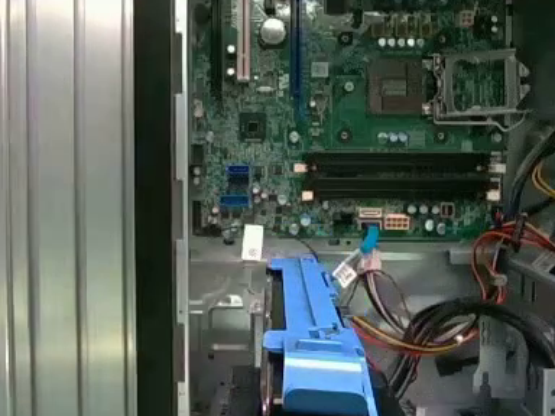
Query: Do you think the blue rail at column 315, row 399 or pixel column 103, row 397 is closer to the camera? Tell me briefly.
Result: The blue rail at column 315, row 399.
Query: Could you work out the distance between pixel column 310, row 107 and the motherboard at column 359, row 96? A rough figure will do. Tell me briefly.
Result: About 4 cm apart.
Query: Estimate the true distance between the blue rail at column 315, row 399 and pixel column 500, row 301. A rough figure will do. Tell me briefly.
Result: Roughly 34 cm.
